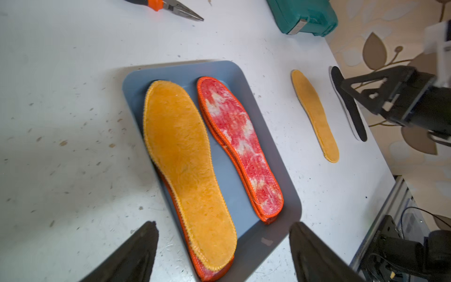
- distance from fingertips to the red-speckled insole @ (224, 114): 18 centimetres
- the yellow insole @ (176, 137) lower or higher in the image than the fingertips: higher
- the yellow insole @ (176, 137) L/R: left
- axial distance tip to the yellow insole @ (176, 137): 12 centimetres
